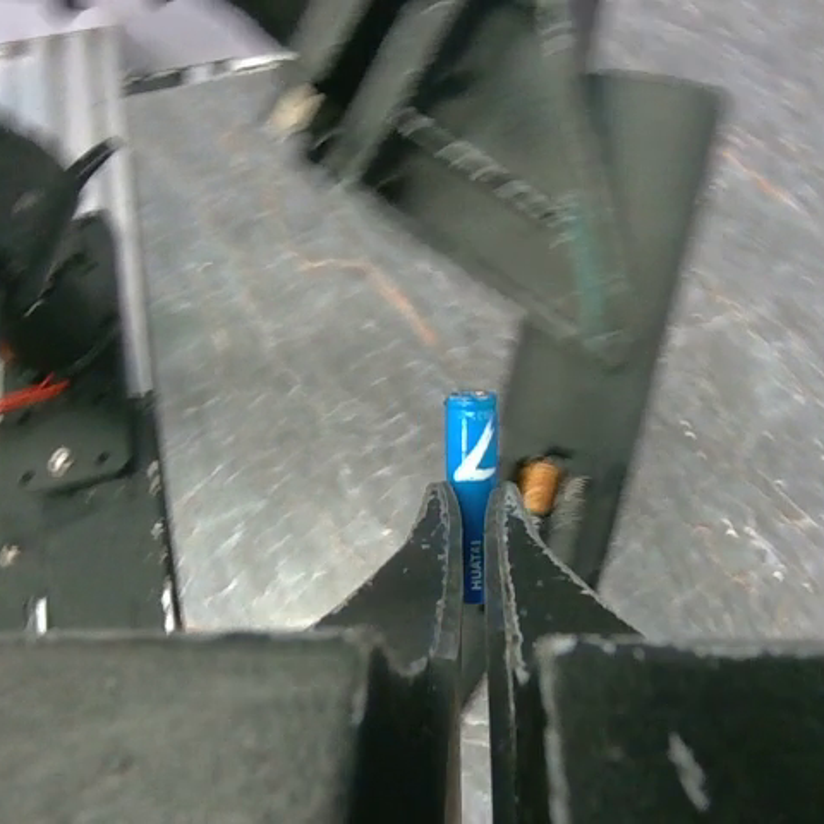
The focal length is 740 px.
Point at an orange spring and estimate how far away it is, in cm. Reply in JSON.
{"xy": [541, 471], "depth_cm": 19.6}
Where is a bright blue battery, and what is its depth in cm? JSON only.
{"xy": [471, 407], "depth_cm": 13.8}
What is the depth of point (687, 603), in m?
0.38
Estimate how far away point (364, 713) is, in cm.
3.5
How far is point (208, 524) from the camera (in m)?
0.40
